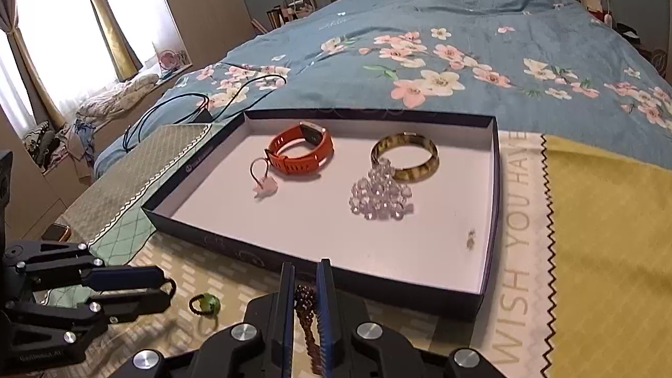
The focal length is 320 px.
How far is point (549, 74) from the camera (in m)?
0.526
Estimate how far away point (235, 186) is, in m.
0.321
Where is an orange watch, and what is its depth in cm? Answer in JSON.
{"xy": [305, 164], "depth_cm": 29.2}
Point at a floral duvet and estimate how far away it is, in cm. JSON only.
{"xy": [481, 39], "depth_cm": 71.8}
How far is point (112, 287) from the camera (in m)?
0.183
